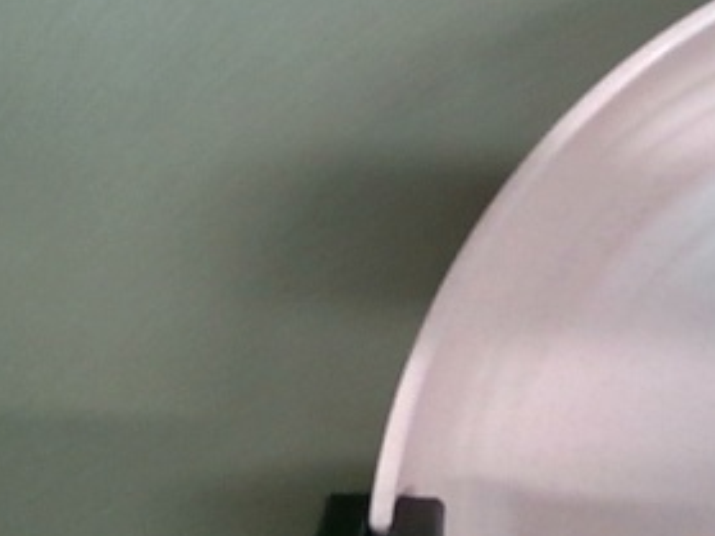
<question>Looking at this photo, what's the depth of pixel (129, 280)? Reply in plain English.</question>
<answer>Looks like 7.6 inches.</answer>
<question>Let me know the depth of pixel (37, 203). Reply in plain English.</question>
<answer>Roughly 7.6 inches.</answer>
<question>Pixel (577, 444) is how far from the camera? Reply in plain English.</question>
<answer>The camera is 7.2 inches from pixel (577, 444).</answer>
<question>If I drew a straight line from pixel (129, 280) to pixel (577, 444), how long would it be? Reply in plain English.</question>
<answer>It's about 3.5 inches.</answer>
<question>Report the depth value at pixel (193, 352). Reply in plain English.</question>
<answer>The camera is 7.6 inches from pixel (193, 352).</answer>
<question>Check whether the distance from the camera to pixel (626, 229) is below 3 inches. (Y/N)</question>
<answer>N</answer>
